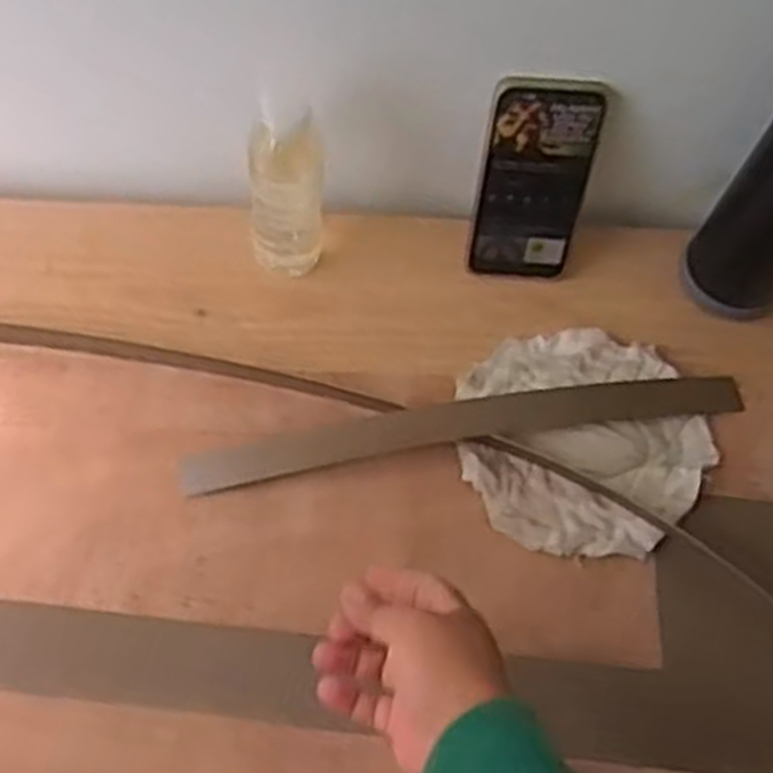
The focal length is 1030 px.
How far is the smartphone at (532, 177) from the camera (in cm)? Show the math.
Edge pixels: (557, 79), (517, 276)
Actual span parallel to the image plane ~ 15.2 cm
Span in the image = sqrt((557 - 517)**2 + (276 - 79)**2) = 201 px
Distance = focal length * actual span / span in the image = 1030 * 15.2 / 201 = 77.9 cm
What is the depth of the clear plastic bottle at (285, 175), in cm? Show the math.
Edge pixels: (278, 100), (278, 271)
Actual span parallel to the image plane ~ 12.7 cm
Span in the image = 271 - 100 = 171 px
Distance = focal length * actual span / span in the image = 1030 * 12.7 / 171 = 76.5 cm
